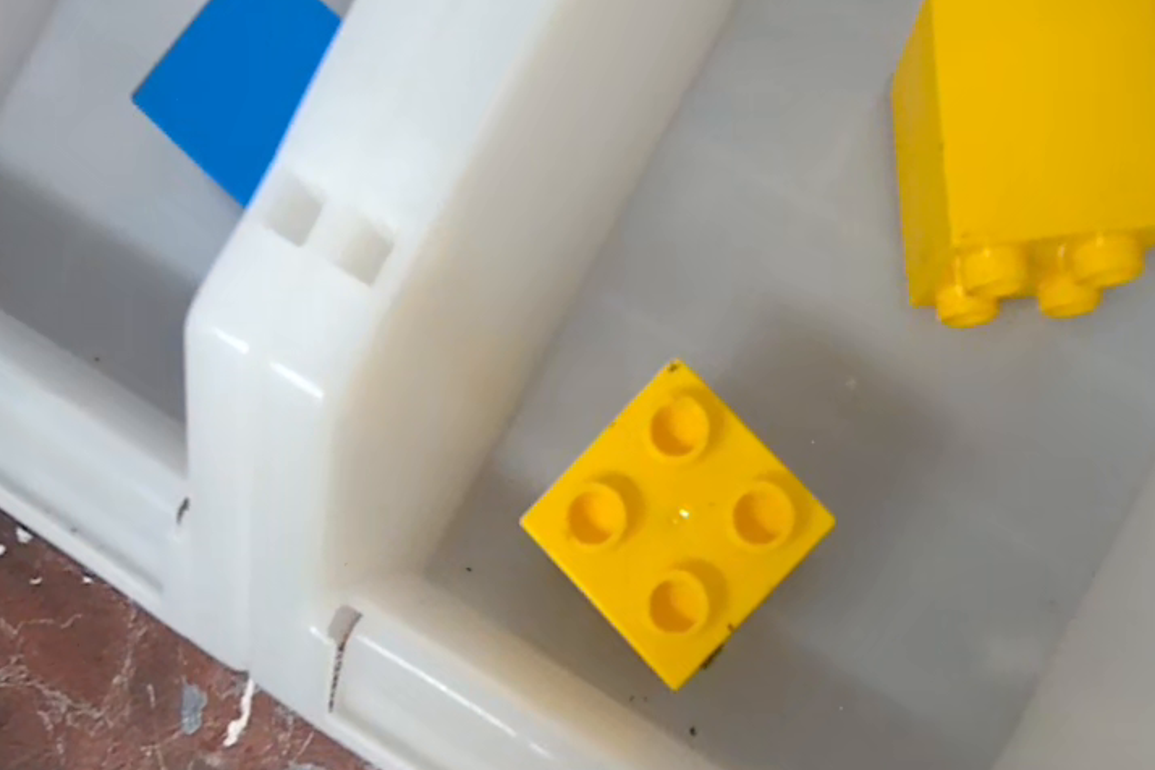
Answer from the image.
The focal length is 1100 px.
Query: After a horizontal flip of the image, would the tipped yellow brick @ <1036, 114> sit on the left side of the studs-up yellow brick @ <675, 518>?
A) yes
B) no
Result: A) yes
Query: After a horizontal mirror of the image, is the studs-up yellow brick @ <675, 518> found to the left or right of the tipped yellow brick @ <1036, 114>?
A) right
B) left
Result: A) right
